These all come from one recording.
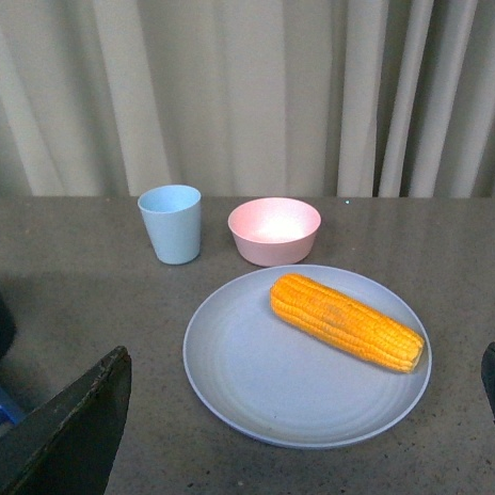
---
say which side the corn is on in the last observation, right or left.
right
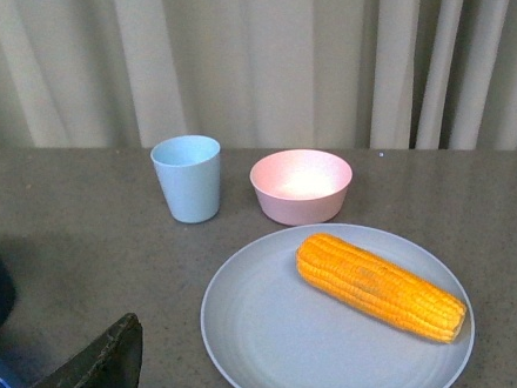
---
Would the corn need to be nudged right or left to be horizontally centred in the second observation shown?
left
